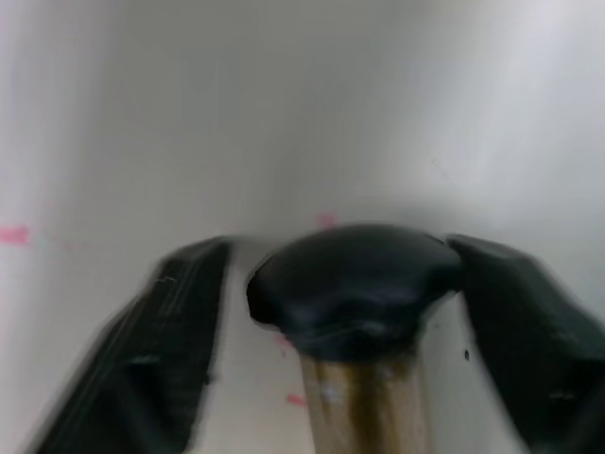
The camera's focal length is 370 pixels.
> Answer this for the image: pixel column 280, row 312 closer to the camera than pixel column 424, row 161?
yes
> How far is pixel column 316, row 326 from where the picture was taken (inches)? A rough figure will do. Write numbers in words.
three inches
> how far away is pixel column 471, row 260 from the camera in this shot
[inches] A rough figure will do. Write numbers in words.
three inches
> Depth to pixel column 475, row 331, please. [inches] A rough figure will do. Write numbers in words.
three inches
